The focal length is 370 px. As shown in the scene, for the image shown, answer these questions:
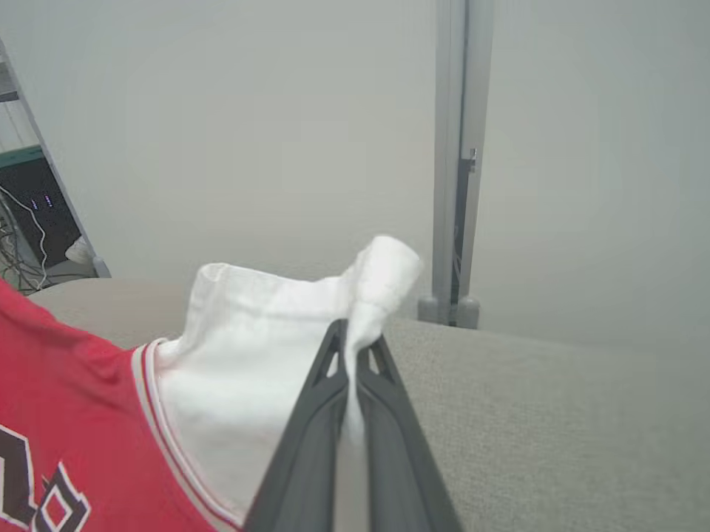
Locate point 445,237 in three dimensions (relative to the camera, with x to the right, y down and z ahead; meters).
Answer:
(0.154, -0.048, 0.637)

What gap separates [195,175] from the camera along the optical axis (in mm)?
777

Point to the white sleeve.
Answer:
[289, 333]

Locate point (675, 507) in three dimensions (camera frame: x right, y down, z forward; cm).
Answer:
(19.1, 14.3, 20.2)

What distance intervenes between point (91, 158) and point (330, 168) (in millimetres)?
633

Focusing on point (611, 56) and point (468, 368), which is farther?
point (611, 56)

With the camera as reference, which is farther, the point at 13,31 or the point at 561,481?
the point at 13,31

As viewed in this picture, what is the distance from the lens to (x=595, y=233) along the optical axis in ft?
1.795

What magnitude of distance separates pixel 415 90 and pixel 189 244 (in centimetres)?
61.5

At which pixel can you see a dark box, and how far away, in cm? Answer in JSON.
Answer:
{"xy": [34, 202], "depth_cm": 159.1}

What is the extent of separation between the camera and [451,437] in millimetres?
255

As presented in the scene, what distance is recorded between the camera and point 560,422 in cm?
26.5

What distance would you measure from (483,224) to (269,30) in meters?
0.456

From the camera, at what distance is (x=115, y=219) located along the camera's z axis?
3.089ft

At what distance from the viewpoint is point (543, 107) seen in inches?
20.09

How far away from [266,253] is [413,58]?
45.9 cm

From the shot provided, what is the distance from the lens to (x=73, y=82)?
31.08 inches

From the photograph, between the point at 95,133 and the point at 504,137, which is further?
the point at 95,133

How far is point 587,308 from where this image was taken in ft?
1.963
